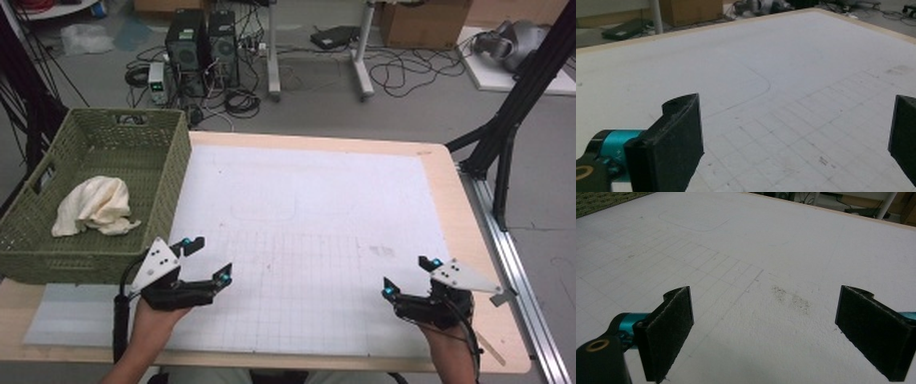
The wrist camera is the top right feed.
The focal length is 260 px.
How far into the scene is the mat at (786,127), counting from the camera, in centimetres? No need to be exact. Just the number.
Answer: 26
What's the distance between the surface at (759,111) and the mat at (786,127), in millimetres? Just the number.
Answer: 39
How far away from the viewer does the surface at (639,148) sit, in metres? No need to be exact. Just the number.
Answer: 0.07
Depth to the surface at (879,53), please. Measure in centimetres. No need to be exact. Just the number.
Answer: 43
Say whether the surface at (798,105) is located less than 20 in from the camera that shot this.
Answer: yes
